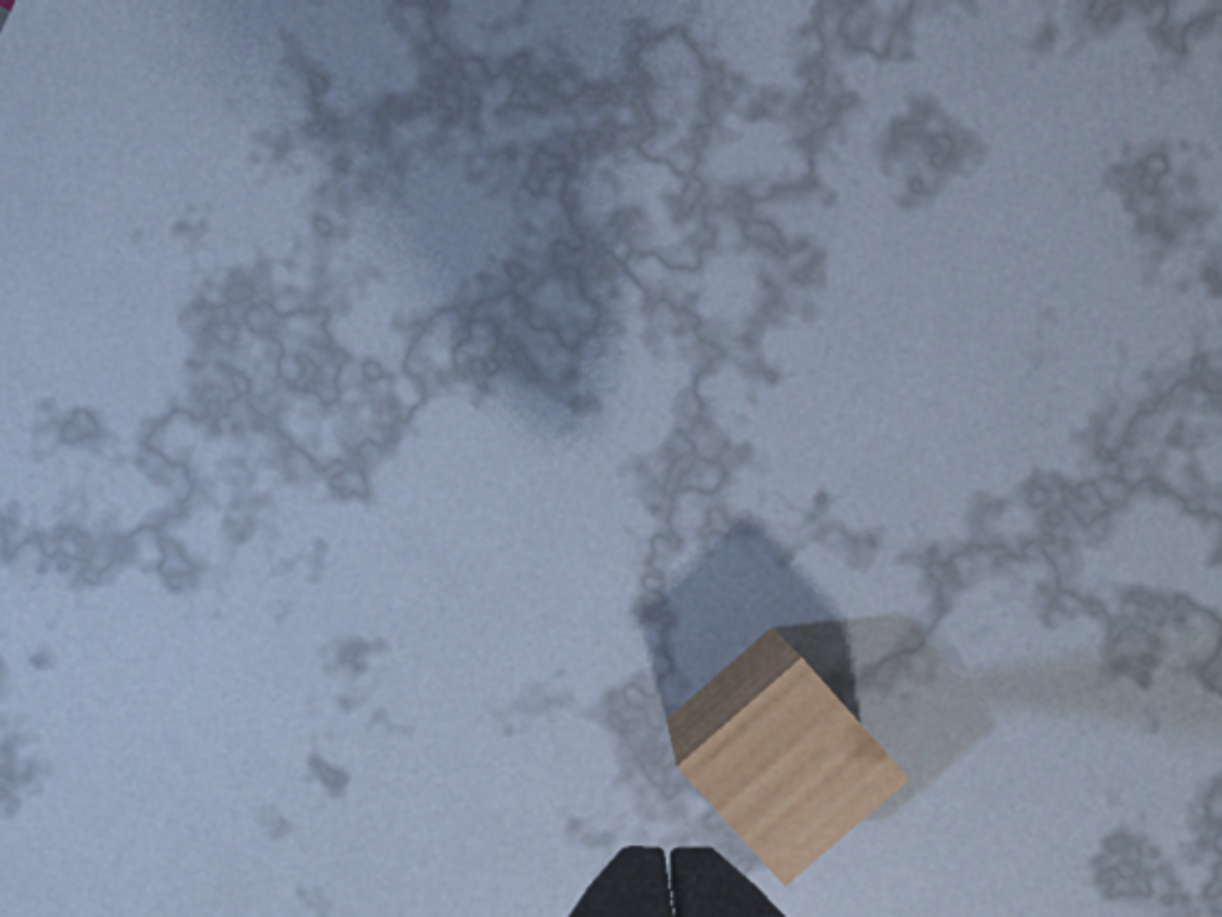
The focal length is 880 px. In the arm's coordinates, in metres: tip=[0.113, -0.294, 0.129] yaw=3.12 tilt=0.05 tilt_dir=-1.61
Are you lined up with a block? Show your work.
Block: at (781, 758)
Going straight down, the gripper lands at: (644, 711)
Error right in the image ≈ 0.029 m
Error up in the image ≈ 0.000 m
Image right, in the arm's axes = (cos(yaw), sin(yaw)) = (cos(3.12), sin(3.12)) = (-1.000, 0.022)
Image up, in the arm's axes = (-sin(yaw), cos(yaw)) = (-0.022, -1.000)
Move = error right × image right + error up × image up = 0.029 × (-1.000, 0.022) + 0.000 × (-0.022, -1.000) = (-0.029, 0.001) m
Goal = tip + move = (0.113, -0.294) + (-0.029, 0.001) = (0.084, -0.293) m
Distance to move = √((-0.029)² + 0.001²) = 0.029 m
Lined up (within 0.02 m)? 0.029 ≥ 0.02, so no
